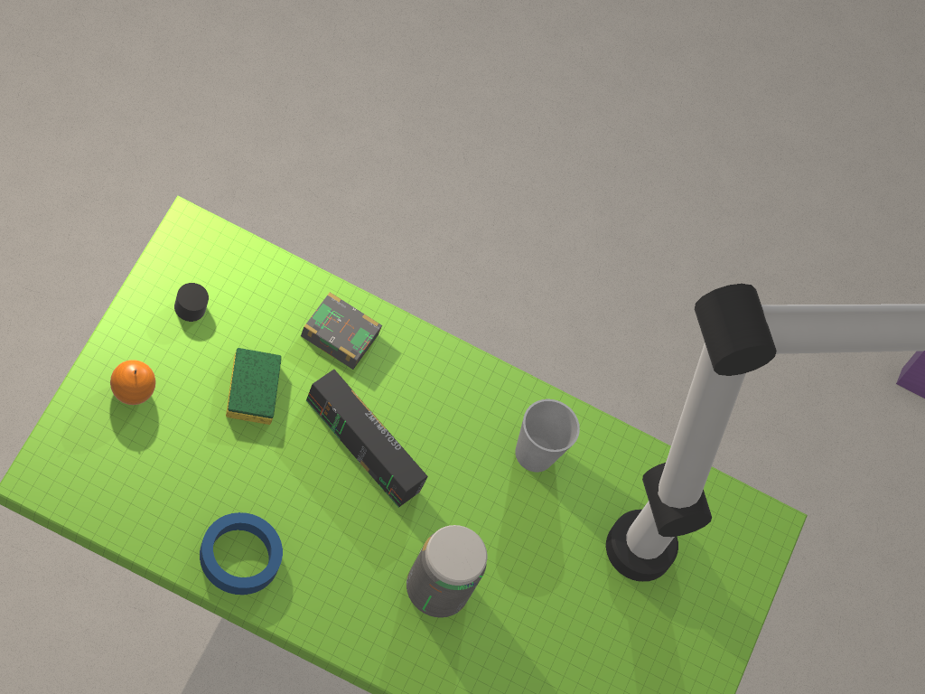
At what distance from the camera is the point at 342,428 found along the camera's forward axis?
324.5cm

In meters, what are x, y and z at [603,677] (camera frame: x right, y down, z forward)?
(0.186, 0.434, 3.198)

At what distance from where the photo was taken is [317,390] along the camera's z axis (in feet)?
10.635

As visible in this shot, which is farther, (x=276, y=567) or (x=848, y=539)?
(x=848, y=539)

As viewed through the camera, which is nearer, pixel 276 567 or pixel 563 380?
pixel 276 567

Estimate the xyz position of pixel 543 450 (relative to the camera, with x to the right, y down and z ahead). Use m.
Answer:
(0.107, 0.138, 3.232)

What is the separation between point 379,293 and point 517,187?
1.162 ft

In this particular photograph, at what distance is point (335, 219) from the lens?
430.4 centimetres

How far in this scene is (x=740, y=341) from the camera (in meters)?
2.648

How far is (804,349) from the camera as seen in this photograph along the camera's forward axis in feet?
8.971

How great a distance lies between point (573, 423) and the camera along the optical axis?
326.9 cm

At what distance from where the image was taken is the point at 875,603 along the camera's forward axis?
4.191 metres

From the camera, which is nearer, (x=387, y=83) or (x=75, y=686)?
(x=75, y=686)

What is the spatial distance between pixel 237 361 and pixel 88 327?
899 mm

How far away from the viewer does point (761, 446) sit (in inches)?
168.68

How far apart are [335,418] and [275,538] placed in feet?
0.623

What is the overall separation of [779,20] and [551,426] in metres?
1.685
